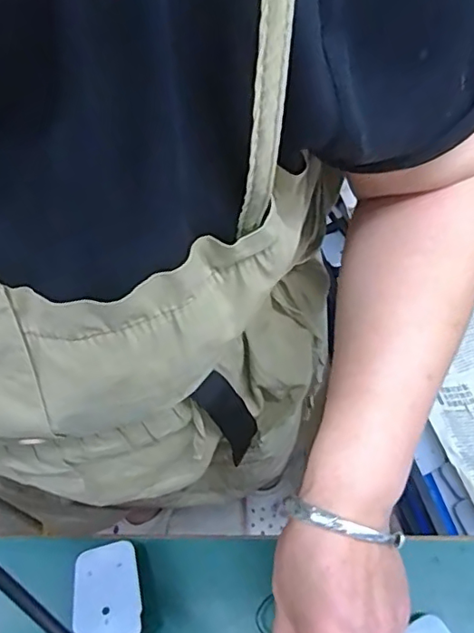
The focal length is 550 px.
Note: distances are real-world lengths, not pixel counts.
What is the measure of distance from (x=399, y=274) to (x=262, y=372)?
124 millimetres

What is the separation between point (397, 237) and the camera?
0.950 ft

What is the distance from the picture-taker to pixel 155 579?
392 millimetres

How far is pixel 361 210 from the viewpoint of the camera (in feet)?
1.030

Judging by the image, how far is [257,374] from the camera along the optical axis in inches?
14.61

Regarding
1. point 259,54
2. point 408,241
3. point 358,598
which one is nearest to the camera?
point 259,54

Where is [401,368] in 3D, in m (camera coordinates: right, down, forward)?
(0.083, 0.026, 0.272)

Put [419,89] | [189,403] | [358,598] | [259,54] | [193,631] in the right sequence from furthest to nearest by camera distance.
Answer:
[193,631] → [189,403] → [358,598] → [419,89] → [259,54]

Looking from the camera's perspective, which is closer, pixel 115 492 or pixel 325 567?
pixel 325 567

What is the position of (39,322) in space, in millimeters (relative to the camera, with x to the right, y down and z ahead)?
(-72, 3, 207)

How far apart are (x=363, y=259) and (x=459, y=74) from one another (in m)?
0.111

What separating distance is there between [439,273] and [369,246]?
0.042 meters

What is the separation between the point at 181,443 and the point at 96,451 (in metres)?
0.073

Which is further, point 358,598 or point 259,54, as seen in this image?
point 358,598

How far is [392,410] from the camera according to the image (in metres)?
0.271

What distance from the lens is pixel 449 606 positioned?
14.36 inches

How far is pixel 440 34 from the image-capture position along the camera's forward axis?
0.193m

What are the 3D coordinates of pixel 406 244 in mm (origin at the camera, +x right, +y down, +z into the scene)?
(87, -36, 285)

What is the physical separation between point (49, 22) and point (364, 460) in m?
0.218

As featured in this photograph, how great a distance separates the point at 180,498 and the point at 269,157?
554 mm

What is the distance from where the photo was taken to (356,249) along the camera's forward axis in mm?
310

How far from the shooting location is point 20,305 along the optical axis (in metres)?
0.206

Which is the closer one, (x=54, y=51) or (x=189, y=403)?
(x=54, y=51)
